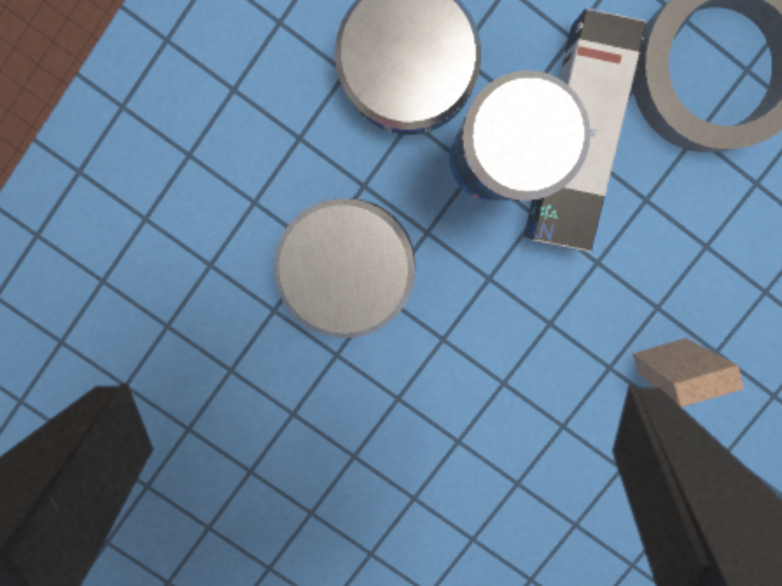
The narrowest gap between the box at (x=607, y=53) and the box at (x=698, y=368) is 8.1 centimeters.
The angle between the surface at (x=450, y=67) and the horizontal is 0 deg.
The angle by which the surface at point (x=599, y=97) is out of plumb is 90 deg.
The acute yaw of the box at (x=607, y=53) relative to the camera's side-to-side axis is 79 deg.
